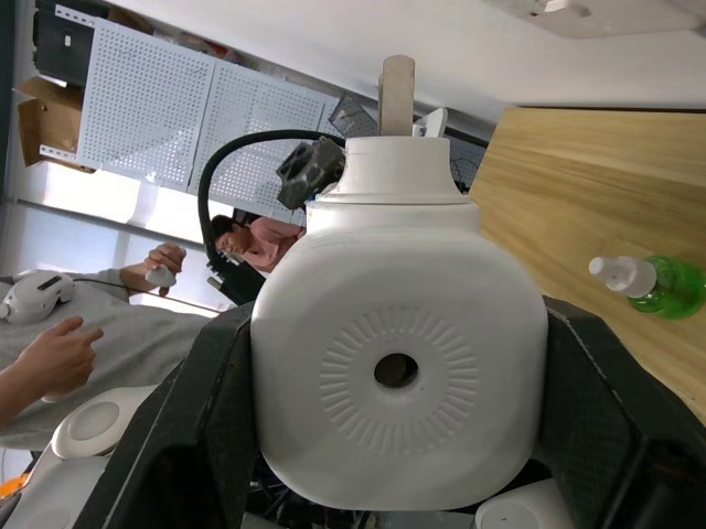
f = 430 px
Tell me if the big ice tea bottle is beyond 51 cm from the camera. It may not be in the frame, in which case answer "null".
null
How long would a straight line from the spot at pixel [258, 381] to the spot at pixel [291, 451] be in centimetres? Leave out the unit.
1.5
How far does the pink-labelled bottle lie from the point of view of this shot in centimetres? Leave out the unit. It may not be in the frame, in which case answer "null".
null
